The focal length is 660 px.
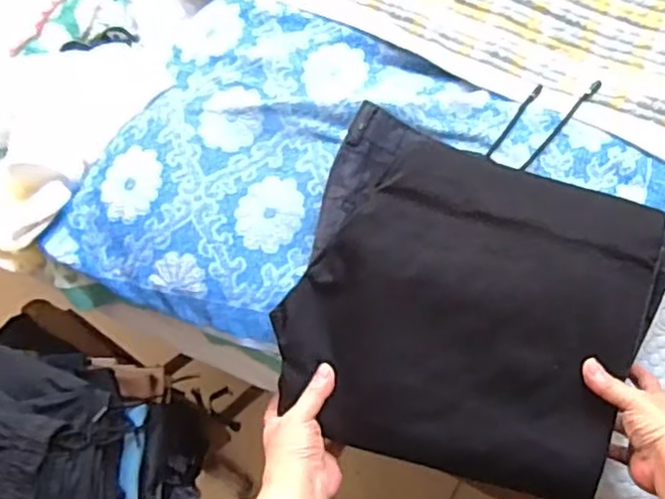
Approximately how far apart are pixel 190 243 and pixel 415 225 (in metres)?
0.24

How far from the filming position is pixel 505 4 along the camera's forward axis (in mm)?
768

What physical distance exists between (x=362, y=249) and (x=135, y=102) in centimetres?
34.8

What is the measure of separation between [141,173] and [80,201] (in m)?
0.07

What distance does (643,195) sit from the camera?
65.5 cm

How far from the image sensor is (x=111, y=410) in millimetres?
818

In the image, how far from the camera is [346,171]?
2.245 feet

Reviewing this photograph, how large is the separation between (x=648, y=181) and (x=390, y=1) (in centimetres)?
37.2

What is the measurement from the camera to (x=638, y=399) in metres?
0.52

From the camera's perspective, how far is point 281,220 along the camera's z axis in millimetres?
714

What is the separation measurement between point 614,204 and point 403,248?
204 mm

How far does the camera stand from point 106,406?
2.620ft

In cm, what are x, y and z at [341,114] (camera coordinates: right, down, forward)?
(1.6, -14.1, 73.2)

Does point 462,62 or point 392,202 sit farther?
point 462,62

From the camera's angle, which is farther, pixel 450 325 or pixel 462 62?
pixel 462 62

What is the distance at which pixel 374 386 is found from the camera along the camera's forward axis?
2.027 feet

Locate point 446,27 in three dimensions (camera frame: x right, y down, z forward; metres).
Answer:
(0.139, -0.257, 0.783)

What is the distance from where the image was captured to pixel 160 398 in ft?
3.02

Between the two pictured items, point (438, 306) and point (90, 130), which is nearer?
point (438, 306)

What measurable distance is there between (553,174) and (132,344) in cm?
68.3

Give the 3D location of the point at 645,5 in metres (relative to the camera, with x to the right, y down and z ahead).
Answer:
(0.356, -0.278, 0.716)

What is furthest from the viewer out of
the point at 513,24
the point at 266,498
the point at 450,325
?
the point at 513,24

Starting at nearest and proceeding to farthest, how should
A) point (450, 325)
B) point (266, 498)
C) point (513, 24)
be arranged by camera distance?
point (266, 498) → point (450, 325) → point (513, 24)
